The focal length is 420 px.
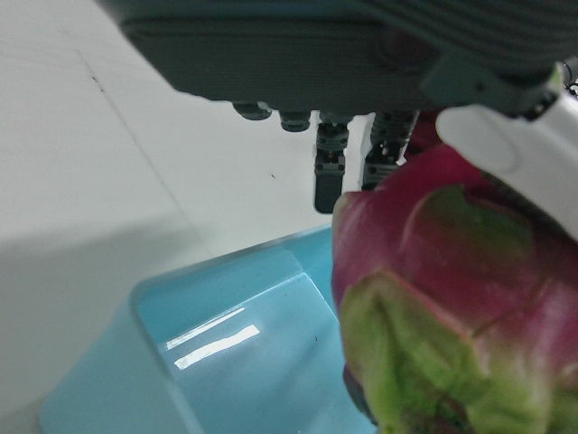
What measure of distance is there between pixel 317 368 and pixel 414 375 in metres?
0.299

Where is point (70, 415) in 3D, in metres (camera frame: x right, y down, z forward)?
(-0.097, 0.089, 0.185)

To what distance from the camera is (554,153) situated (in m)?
0.075

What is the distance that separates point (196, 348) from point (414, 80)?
253 millimetres

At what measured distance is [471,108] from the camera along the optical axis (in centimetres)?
8.0

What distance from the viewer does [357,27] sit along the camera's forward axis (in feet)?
0.256

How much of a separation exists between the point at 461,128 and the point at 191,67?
2.30 inches

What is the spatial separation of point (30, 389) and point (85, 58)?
1.076ft

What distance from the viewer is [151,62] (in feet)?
0.300

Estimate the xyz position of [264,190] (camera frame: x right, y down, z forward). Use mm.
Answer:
(-33, -31, 523)

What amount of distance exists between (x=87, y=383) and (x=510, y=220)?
0.570ft

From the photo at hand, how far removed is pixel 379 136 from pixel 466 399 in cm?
12.3

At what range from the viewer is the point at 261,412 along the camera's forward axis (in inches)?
11.76

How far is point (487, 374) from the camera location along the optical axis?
86 mm

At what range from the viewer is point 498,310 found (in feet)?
0.292

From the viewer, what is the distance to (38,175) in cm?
29.0

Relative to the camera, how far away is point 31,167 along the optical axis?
0.949 feet

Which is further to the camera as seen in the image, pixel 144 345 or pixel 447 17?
pixel 144 345

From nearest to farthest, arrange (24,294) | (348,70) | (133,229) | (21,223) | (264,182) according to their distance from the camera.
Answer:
(348,70), (24,294), (21,223), (133,229), (264,182)

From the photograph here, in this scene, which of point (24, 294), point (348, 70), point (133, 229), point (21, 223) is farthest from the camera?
point (133, 229)

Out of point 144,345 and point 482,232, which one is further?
point 144,345

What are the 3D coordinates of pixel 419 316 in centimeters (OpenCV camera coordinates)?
(2.9, 2.3, 9.4)

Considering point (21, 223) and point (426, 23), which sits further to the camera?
point (21, 223)
